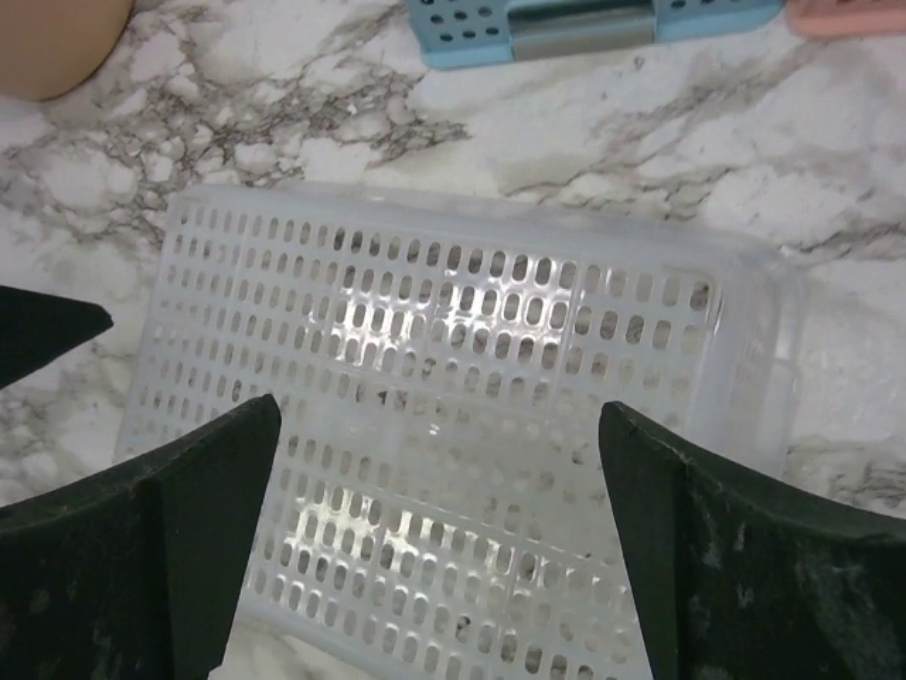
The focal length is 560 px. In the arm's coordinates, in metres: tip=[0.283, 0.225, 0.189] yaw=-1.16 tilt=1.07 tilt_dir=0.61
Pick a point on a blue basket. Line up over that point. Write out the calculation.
Blue basket: pixel (457, 31)
Where the gripper would land: (557, 424)
Offset right in the picture: about -0.042 m
Offset up in the picture: about 0.232 m
Picture right, in the arm's axes = (cos(yaw), sin(yaw)) = (cos(-1.16), sin(-1.16)) = (0.399, -0.917)
Picture up, in the arm's axes = (-sin(yaw), cos(yaw)) = (0.917, 0.399)
Move = offset right * picture right + offset up * picture up = -0.042 * (0.399, -0.917) + 0.232 * (0.917, 0.399) = (0.196, 0.131) m
New position = tip + move = (0.283, 0.225) + (0.196, 0.131) = (0.479, 0.356) m
Length of the move = sqrt(0.196^2 + 0.131^2) = 0.236 m
Lined up already (within 0.02 m)? 0.236 >= 0.02, so no
